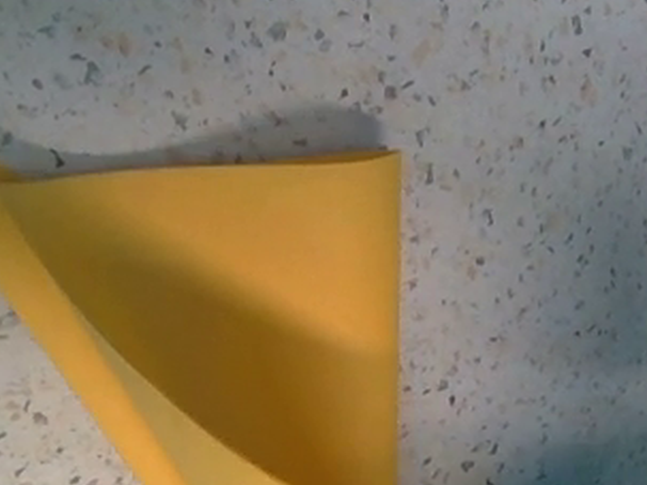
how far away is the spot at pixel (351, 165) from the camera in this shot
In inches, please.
I'd estimate 6.7 inches.
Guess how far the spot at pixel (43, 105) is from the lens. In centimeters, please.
I'd say 14.1 centimeters.
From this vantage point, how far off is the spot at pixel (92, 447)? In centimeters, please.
It's about 15.5 centimeters away.
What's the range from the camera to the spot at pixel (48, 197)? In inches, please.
That's 5.6 inches.
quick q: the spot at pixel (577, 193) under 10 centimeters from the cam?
no
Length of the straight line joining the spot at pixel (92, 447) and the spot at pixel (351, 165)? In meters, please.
Estimated: 0.074 meters.
